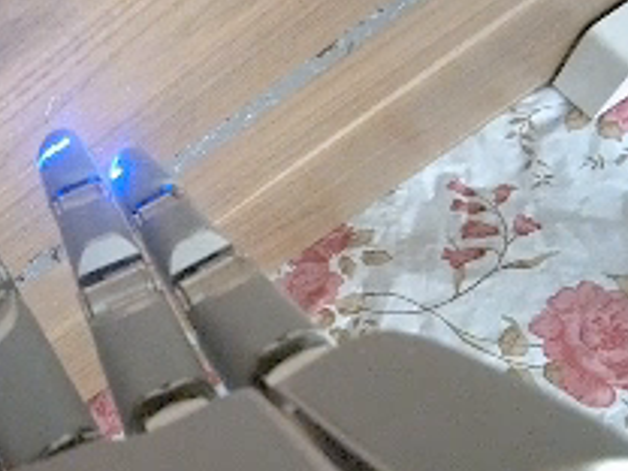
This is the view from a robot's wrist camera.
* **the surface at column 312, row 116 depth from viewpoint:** 429 mm
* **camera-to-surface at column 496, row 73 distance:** 582 mm
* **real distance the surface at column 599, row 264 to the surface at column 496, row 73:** 149 mm
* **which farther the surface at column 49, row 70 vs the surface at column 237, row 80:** the surface at column 237, row 80
